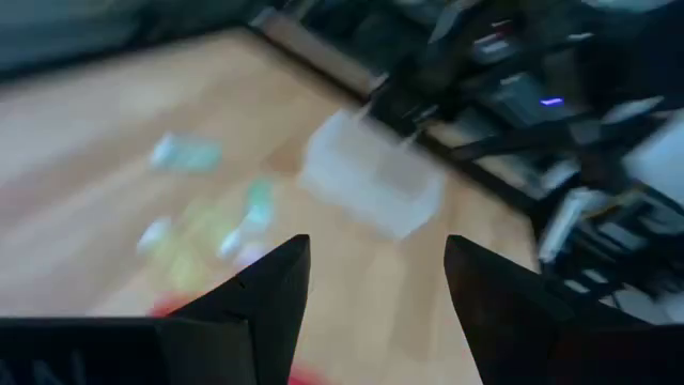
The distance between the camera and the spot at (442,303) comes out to 43.1 centimetres.
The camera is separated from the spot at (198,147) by 41.7 centimetres.
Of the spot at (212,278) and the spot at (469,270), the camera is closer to the spot at (469,270).
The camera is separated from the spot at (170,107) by 44.2 centimetres.
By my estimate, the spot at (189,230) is 33.8 centimetres from the camera.
